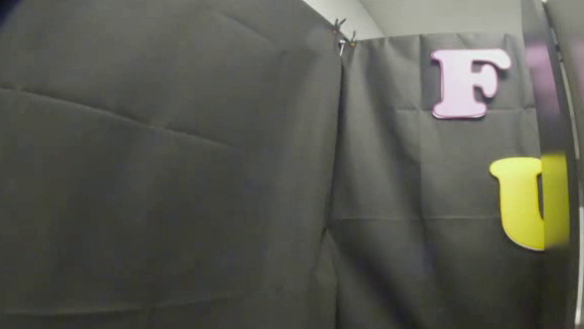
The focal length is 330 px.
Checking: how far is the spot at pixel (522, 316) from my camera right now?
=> 65.2 cm
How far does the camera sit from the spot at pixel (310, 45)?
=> 117.9 cm
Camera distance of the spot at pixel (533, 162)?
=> 78.6 cm
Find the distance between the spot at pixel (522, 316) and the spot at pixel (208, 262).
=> 88.4 cm
